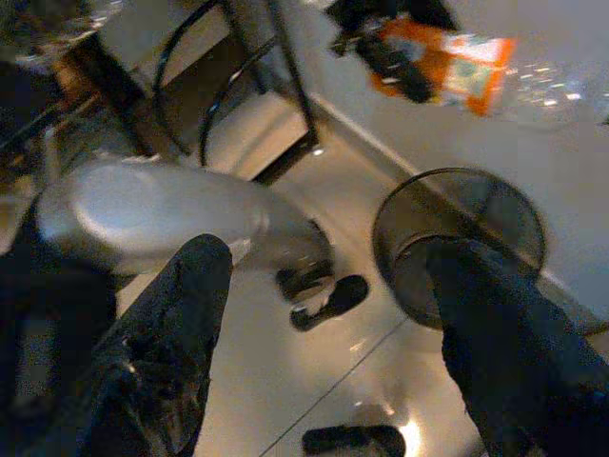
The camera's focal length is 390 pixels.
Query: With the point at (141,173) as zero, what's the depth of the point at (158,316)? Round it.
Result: approx. -9 inches
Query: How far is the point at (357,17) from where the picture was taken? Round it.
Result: approx. 9 inches
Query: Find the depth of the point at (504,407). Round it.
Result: approx. 3 inches
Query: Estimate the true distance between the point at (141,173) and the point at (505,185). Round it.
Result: approx. 21 inches
